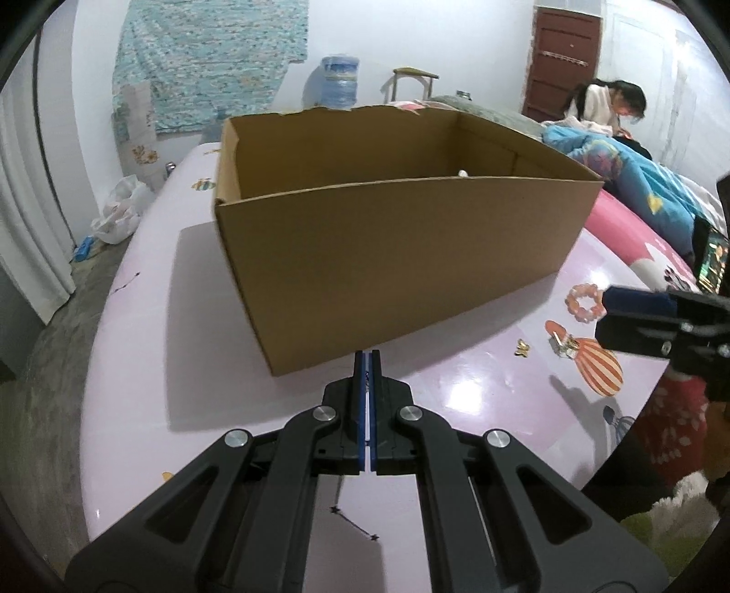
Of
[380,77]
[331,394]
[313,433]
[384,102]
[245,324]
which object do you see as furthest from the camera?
[384,102]

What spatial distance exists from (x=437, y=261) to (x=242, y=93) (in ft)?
6.516

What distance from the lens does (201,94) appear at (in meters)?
1.244

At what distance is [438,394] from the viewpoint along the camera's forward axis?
160 mm

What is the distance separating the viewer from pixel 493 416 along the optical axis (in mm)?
149

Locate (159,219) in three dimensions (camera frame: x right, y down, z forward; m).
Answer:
(-0.266, -0.092, 0.279)

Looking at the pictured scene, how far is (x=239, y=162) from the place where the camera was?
248 millimetres

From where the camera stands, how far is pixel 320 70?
58.51 inches

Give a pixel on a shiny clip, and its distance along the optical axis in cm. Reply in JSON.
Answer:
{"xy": [564, 345], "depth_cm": 18.7}

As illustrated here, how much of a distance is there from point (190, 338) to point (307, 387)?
3.75 inches

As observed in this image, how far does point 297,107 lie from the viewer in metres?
1.641

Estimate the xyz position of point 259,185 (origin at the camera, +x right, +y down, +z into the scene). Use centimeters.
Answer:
(-11.7, -11.5, 27.6)

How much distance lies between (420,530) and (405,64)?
246.6 cm

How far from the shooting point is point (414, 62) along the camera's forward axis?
1663 millimetres

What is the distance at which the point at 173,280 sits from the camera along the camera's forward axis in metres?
0.209

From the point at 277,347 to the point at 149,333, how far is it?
4.92 inches

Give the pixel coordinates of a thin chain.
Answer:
(354, 525)

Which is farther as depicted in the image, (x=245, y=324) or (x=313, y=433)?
(x=245, y=324)

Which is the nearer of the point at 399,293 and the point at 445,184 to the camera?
the point at 445,184
